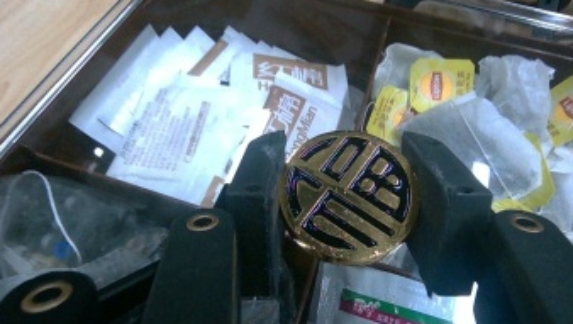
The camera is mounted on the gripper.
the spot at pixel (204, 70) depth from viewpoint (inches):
7.9
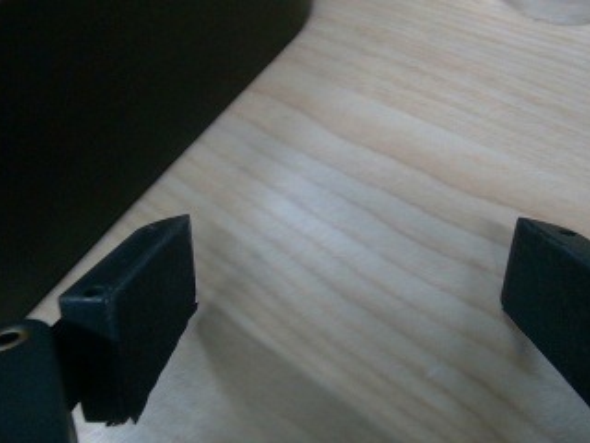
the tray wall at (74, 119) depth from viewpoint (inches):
3.7
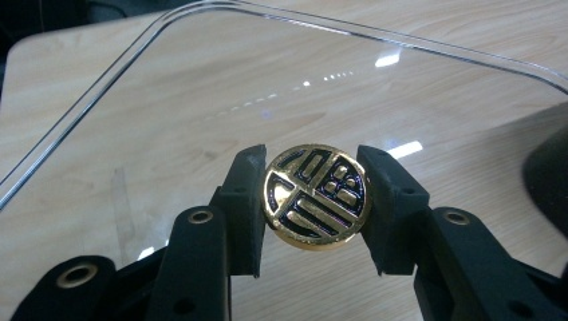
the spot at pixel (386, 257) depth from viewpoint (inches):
3.1
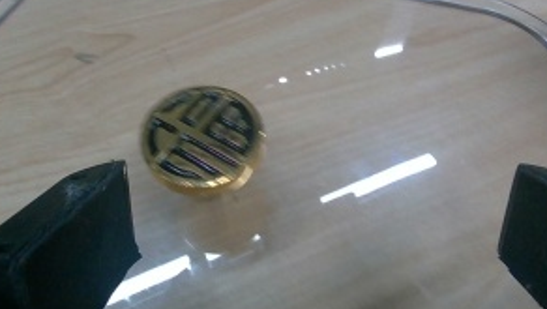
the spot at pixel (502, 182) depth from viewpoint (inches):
5.5
